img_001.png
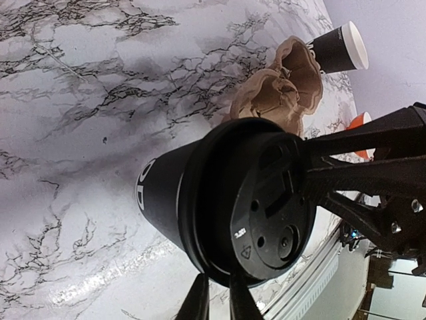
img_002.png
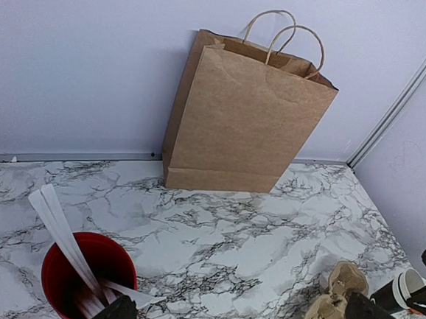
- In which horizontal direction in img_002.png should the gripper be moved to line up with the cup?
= left
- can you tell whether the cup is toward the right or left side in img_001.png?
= right
